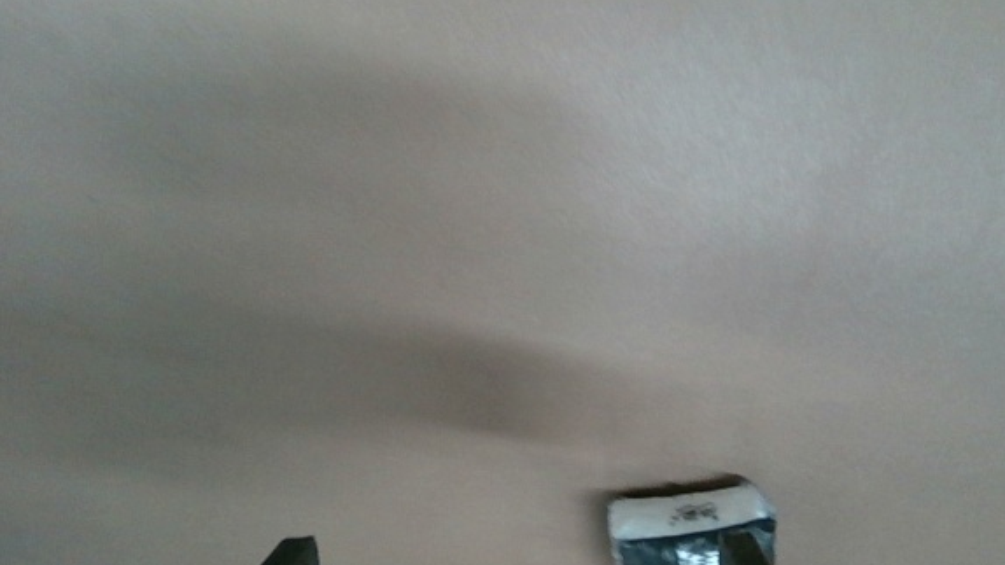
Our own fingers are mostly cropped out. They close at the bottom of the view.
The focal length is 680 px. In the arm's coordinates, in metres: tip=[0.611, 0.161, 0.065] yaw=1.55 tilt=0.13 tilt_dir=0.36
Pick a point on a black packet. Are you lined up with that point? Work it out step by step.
Black packet: pixel (667, 529)
Spot straight below the gripper: (520, 433)
Error right in the image ≈ 0.046 m
Error up in the image ≈ -0.024 m
Image right, in the arm's axes = (cos(yaw), sin(yaw)) = (cos(1.55), sin(1.55)) = (0.021, 1.000)
Image up, in the arm's axes = (-sin(yaw), cos(yaw)) = (-1.000, 0.021)
Move = error right × image right + error up × image up = 0.046 × (0.021, 1.000) + (-0.024) × (-1.000, 0.021) = (0.025, 0.045) m
Target = tip + move = (0.611, 0.161) + (0.025, 0.045) = (0.636, 0.206) m
Distance to move = √(0.025² + 0.045²) = 0.051 m
Lined up (within 0.02 m)? 0.051 ≥ 0.02, so no
